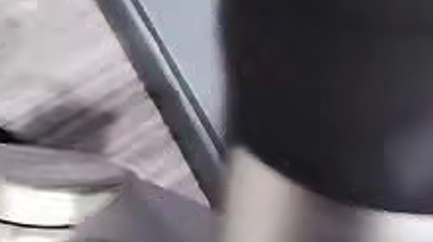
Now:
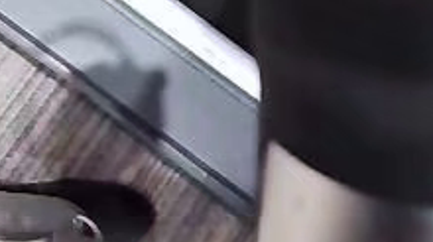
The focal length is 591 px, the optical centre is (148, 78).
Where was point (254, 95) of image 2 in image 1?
hidden
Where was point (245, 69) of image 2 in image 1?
hidden
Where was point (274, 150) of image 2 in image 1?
on the gripper
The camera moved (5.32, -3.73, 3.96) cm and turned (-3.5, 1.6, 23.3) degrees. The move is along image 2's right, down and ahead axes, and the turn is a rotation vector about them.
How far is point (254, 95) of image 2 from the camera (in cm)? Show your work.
In image 1: hidden, so can't triangulate
Estimated depth: about 47.0 cm
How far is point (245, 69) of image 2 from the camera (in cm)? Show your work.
In image 1: hidden, so can't triangulate
Estimated depth: about 47.1 cm
